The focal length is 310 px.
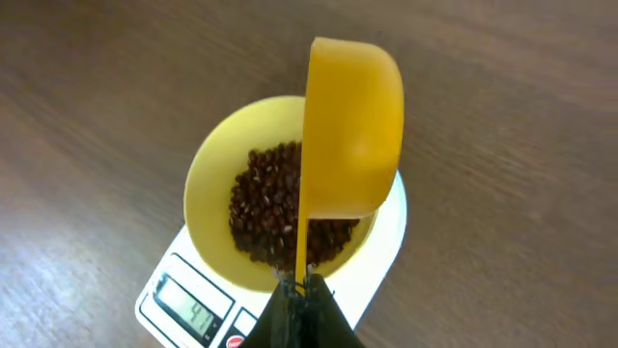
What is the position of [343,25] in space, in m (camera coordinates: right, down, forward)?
(0.038, -0.150, 0.318)

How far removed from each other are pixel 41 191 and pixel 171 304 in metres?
0.21

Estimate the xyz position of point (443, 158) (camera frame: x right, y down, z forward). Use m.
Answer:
(0.113, -0.013, 0.257)

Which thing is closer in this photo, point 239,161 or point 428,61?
point 239,161

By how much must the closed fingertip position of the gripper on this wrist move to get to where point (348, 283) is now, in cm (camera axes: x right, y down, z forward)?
(2.8, 3.8, 11.3)

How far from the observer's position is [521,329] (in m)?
0.21

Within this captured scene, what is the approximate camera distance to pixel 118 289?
0.28 metres

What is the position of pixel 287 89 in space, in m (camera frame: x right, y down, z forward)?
(-0.019, -0.082, 0.307)

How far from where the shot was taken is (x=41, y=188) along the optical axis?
0.33 meters

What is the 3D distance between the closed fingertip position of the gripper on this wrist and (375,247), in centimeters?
12.3

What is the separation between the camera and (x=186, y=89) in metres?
0.33

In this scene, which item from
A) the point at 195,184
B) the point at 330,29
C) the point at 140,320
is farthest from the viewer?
the point at 330,29

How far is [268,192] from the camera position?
0.22 m

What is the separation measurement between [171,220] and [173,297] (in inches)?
2.79

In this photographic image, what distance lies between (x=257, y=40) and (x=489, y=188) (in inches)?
10.40

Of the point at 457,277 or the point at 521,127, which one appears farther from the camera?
the point at 521,127

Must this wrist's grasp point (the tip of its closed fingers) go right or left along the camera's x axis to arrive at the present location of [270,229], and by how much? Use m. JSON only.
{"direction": "left", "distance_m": 0.024}

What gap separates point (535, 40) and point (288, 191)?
257 mm

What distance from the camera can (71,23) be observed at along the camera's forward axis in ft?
1.32

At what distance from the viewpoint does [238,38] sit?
0.34 metres

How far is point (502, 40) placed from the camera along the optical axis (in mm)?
279

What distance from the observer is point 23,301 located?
291 millimetres

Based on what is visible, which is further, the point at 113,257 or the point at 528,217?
the point at 113,257

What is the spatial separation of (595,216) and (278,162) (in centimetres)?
23.1

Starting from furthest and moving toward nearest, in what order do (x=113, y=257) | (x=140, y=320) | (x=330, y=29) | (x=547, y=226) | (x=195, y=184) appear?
(x=330, y=29), (x=113, y=257), (x=140, y=320), (x=547, y=226), (x=195, y=184)

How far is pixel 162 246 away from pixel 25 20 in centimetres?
39.9

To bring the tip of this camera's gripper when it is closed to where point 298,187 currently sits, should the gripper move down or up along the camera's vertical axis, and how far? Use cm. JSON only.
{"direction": "up", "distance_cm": 2.5}
